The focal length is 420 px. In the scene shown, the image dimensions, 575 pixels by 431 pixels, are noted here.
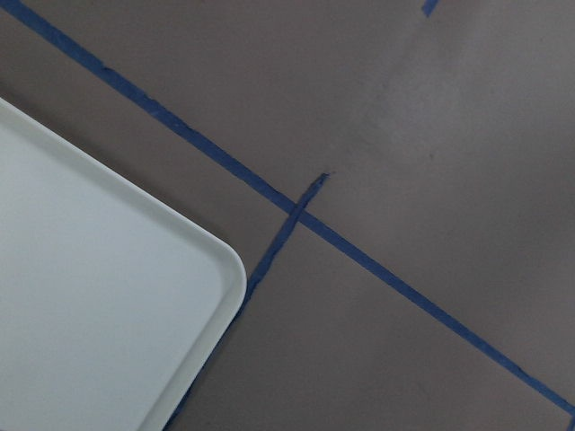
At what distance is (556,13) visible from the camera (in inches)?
16.32

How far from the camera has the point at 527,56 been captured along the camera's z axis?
0.402 metres

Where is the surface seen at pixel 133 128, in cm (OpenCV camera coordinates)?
(-10.2, -5.9, 27.5)

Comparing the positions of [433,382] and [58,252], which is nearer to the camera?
[58,252]

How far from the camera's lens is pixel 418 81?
0.356 meters

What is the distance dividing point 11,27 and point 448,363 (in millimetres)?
420

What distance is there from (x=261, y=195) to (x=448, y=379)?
0.804 ft

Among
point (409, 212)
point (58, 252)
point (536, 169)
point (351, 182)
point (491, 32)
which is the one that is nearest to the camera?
point (58, 252)

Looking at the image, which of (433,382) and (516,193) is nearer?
(433,382)

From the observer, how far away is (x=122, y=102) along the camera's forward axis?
27.2cm

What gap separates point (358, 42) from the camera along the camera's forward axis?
1.093 feet

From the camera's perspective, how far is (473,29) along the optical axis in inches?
14.80

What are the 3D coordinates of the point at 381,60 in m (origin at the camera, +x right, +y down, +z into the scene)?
(0.076, -0.129, 0.342)

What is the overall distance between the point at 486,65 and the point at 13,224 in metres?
0.399

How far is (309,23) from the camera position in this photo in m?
0.317

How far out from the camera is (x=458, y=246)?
0.380 meters

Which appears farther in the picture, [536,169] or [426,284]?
[536,169]

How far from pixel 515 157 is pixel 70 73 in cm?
38.2

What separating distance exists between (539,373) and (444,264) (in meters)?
0.175

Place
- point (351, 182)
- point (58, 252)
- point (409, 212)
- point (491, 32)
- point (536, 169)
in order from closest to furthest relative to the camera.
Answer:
point (58, 252), point (351, 182), point (409, 212), point (491, 32), point (536, 169)

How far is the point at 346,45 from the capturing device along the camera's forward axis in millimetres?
330

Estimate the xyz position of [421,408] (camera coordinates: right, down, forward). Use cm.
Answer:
(11.9, 16.9, 37.1)

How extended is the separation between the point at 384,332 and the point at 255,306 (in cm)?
11.9
